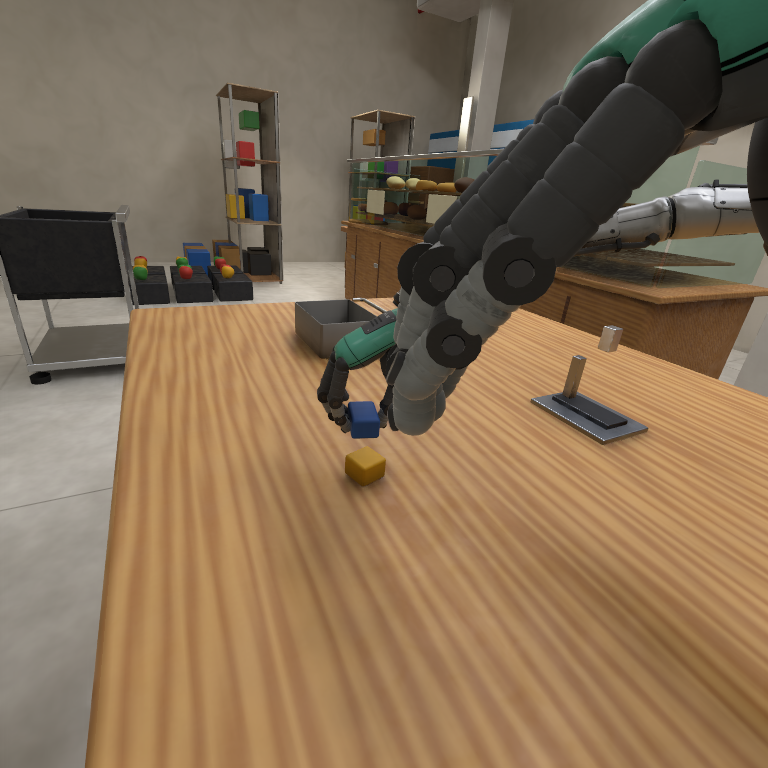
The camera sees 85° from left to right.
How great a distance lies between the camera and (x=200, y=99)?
18.971 ft

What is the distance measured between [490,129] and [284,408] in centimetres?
613.2

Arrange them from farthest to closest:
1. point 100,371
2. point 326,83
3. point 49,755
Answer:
1. point 326,83
2. point 100,371
3. point 49,755

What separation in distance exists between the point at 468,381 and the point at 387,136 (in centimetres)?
642.0

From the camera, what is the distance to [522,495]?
54.1 cm

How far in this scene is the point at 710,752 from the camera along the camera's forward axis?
0.969 ft

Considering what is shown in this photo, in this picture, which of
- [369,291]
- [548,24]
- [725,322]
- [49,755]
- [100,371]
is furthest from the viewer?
[548,24]

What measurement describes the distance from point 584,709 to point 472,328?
0.366 m

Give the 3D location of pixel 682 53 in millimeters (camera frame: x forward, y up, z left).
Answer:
(61, 48, -44)

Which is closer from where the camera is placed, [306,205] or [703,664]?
[703,664]

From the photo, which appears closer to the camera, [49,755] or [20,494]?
[49,755]

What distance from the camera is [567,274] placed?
2.207m

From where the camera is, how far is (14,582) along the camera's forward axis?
1.319m

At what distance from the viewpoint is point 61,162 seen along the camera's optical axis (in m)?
5.393

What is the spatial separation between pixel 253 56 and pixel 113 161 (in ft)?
7.967

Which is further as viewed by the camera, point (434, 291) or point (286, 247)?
point (286, 247)

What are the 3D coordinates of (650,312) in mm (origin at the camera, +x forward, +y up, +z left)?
(1908, 327, -1218)

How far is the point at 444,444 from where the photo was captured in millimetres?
639

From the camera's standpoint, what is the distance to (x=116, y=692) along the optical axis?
11.89 inches

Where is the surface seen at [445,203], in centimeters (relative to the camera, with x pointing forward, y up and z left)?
(302.9, 130.9, -44.6)

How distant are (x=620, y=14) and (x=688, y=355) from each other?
508.9 centimetres

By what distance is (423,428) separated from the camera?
4.92 inches

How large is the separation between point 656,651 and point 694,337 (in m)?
2.316
